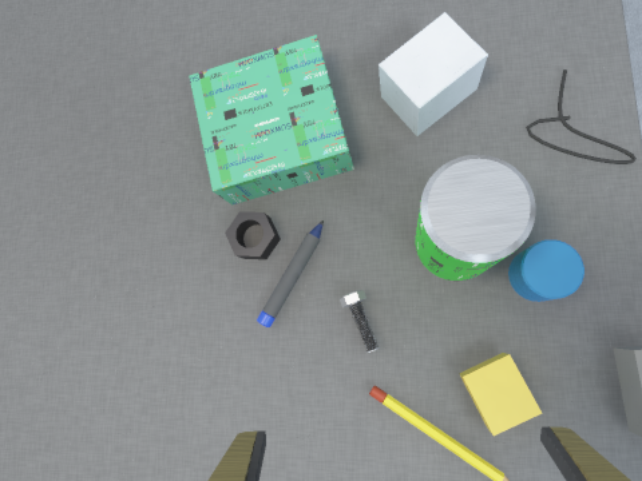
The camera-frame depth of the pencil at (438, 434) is 35.4 centimetres.
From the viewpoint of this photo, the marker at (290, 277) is 39.1 centimetres away.
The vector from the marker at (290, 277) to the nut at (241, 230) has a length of 6.3 centimetres.
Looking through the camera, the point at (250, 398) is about 39.2 centimetres away.
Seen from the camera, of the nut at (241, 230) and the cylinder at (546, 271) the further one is the nut.
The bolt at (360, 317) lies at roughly 37.6 centimetres from the camera.
